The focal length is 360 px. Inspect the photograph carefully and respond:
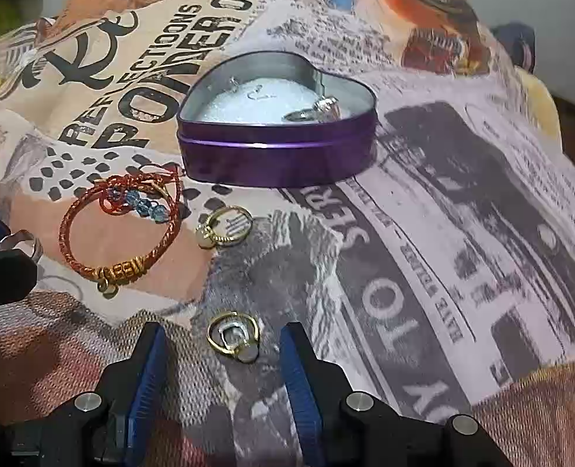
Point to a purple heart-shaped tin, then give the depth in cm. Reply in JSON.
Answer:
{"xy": [277, 152], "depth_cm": 16.1}

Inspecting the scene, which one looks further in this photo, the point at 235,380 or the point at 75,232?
the point at 75,232

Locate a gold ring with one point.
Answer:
(224, 225)

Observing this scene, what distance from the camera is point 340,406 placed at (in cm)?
7.8

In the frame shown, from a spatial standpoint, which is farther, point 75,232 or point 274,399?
point 75,232

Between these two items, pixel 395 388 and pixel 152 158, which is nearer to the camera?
pixel 395 388

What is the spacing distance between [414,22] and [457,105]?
356 millimetres

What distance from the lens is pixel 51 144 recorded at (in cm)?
19.5

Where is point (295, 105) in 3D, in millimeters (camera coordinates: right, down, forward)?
(6, -70, 191)

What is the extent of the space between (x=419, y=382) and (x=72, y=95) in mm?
288

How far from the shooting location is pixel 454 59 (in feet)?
1.095

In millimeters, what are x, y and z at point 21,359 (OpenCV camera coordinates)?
(-99, 49, 104)

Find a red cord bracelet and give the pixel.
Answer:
(119, 228)

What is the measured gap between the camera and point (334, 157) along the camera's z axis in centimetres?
16.8

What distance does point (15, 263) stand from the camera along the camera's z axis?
9.0cm

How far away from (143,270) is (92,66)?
22.6 cm

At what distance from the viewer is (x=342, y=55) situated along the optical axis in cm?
28.6

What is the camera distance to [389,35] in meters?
0.317

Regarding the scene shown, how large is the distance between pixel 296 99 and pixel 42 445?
195 millimetres

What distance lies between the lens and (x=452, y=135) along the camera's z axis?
20.4 cm
